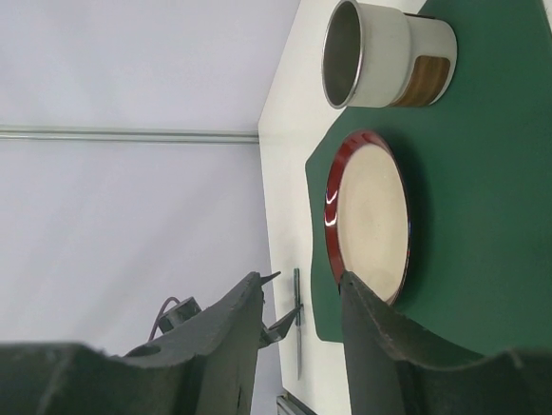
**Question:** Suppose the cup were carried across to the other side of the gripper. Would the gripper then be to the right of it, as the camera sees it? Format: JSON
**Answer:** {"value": "yes"}

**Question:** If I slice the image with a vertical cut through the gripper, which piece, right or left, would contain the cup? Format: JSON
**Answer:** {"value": "right"}

